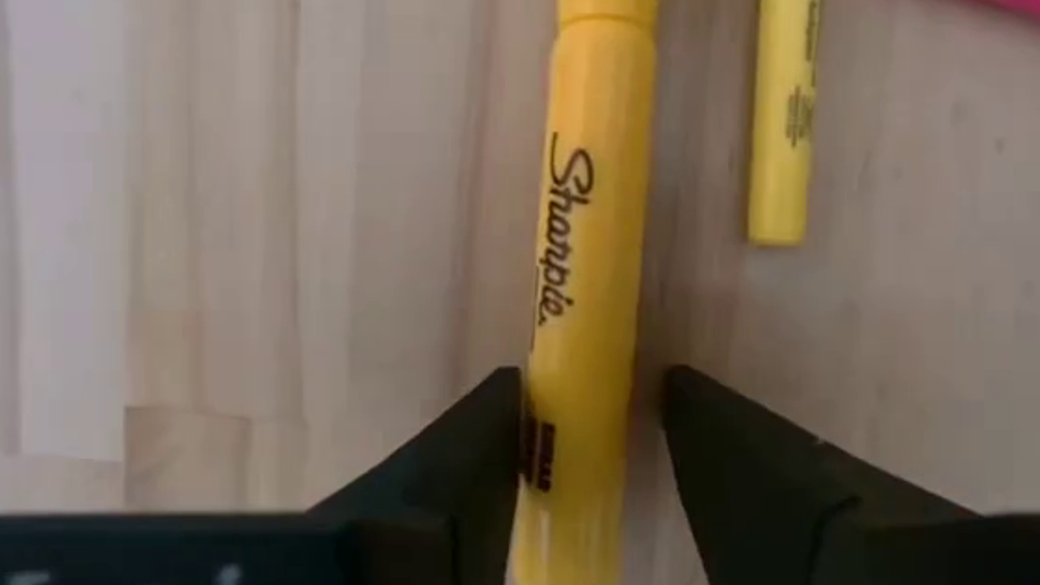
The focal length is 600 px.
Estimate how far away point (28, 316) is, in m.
0.115
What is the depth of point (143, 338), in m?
0.114
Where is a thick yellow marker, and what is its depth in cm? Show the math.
Location: (593, 233)
Edge pixels: (535, 274), (639, 282)
Span in the image = √((639 - 535)² + (282 - 274)²) = 104 px
True span ≈ 1.6 cm
Distance from the camera = focal length · true span / span in the image = 600 · 1.6 / 104 = 9.2 cm
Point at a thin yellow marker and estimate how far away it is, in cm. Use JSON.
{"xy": [784, 104], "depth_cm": 9.4}
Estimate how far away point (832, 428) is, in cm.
10.5
